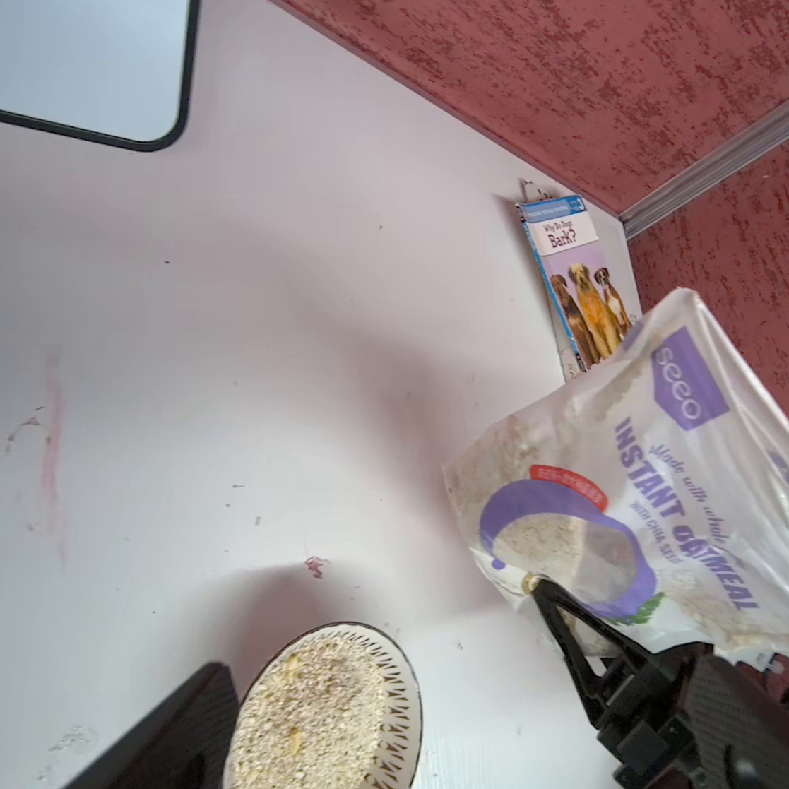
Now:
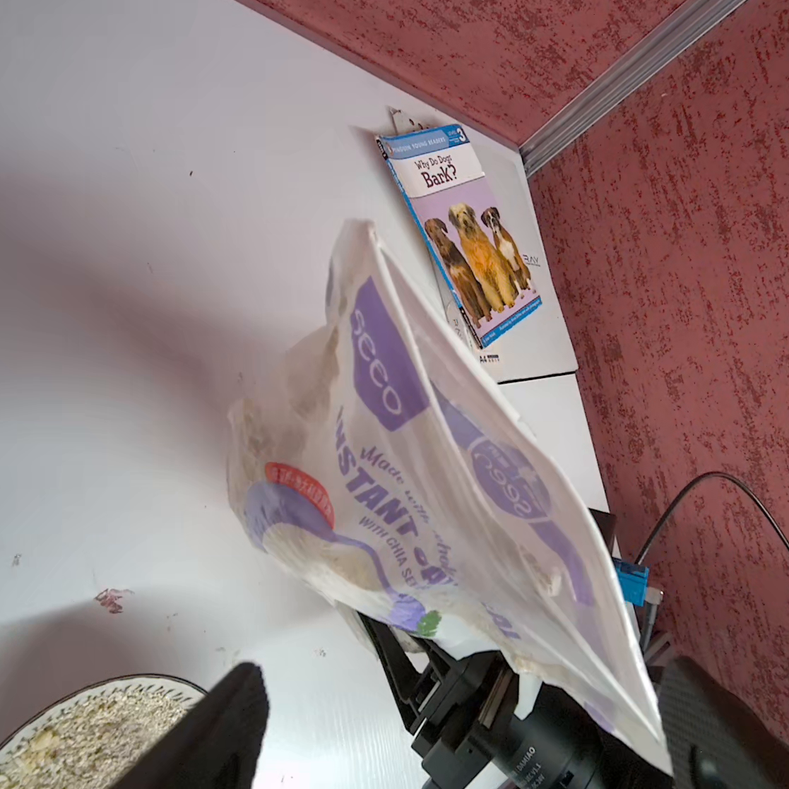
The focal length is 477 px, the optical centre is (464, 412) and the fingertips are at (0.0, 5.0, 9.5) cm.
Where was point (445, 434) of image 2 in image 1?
[746, 430]
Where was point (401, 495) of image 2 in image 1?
[677, 482]
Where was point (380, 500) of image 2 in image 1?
[654, 487]
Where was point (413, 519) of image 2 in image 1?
[682, 502]
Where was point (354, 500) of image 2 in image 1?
[631, 487]
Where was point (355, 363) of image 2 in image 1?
[656, 384]
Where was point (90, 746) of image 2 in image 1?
[324, 674]
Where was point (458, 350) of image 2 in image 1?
[747, 376]
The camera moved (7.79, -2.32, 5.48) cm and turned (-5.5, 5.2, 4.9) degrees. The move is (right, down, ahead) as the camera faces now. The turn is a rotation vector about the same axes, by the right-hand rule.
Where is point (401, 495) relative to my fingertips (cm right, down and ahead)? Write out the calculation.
Same point in image 1: (677, 482)
Lens distortion: small
Without the rotation = (677, 482) rotated by (5.5, -5.2, -4.9) degrees = (629, 418)
Disparity in x = 629 - 401 = 228 px
Pixels from centre = 629 - 464 = 165 px
Depth = (focal length * move right - pixels from centre * move ahead) / disparity = (477 * 7.79 - 165 * 5.48) / 228 = (3715.83 - 904.2) / 228 = 2811.63 / 228 = 12.3 cm
Right of the camera ~ -1.6 cm
Down from the camera ~ 2.0 cm
Offset = (right, down, depth) - fingertips = (-1.6, 2.0, 12.3) - (0.0, 5.0, 9.5) = (-1.6, -3.0, 2.8) cm
Is that point where the fingertips would close? no
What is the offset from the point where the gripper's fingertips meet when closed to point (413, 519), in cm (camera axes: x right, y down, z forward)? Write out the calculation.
Same point in image 1: (682, 502)
Lens distortion: small
Without the rotation = (682, 502) rotated by (5.5, -5.2, -4.9) degrees = (634, 437)
Disparity in x = 634 - 413 = 221 px
Pixels from centre = 634 - 464 = 170 px
Depth = (focal length * move right - pixels from centre * move ahead) / disparity = (477 * 7.79 - 170 * 5.48) / 221 = (3715.83 - 931.6) / 221 = 2784.23 / 221 = 12.6 cm
Right of the camera ~ -1.4 cm
Down from the camera ~ 2.6 cm
Offset = (right, down, depth) - fingertips = (-1.4, 2.6, 12.6) - (0.0, 5.0, 9.5) = (-1.4, -2.4, 3.1) cm
Is that point where the fingertips would close? no
